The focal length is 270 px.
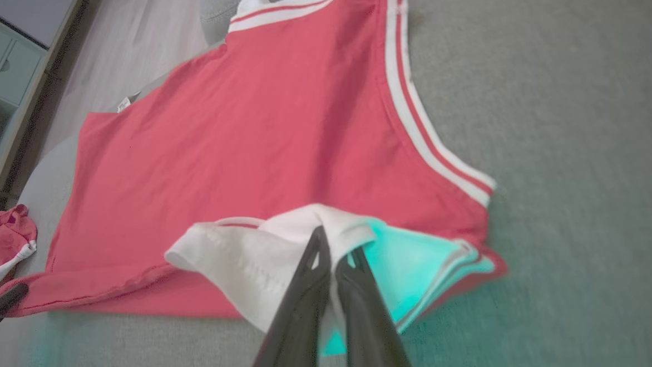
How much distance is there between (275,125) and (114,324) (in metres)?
0.220

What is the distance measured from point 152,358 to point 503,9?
0.340m

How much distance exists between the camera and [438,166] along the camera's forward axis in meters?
0.150

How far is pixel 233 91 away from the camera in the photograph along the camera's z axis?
25.6 centimetres

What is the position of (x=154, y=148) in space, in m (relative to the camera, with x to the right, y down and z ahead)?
(-0.172, -0.035, 0.281)

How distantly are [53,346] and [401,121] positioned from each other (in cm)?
40.2

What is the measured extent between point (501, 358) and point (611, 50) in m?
0.164

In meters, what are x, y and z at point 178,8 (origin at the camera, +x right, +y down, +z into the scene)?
(-0.720, -0.854, 1.413)

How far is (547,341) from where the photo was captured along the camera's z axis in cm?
10.7

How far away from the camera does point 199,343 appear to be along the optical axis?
0.179 m

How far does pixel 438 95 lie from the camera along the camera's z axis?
0.552 ft

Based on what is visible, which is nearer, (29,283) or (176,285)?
(176,285)

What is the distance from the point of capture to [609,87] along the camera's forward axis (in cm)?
13.2

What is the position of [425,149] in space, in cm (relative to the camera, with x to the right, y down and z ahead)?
(5.6, -1.9, 15.7)

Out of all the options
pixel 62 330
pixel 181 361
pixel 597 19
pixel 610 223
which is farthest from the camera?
pixel 62 330

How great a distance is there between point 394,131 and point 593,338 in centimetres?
13.6

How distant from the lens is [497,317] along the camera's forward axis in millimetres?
117

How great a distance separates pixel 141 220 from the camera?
24.3 cm

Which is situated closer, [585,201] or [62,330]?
[585,201]

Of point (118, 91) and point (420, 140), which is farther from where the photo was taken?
point (118, 91)

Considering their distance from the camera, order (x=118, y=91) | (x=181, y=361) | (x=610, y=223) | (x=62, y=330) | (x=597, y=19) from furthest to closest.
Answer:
(x=118, y=91) → (x=62, y=330) → (x=181, y=361) → (x=597, y=19) → (x=610, y=223)

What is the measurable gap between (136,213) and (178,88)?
0.461ft

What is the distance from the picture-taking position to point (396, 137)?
166mm
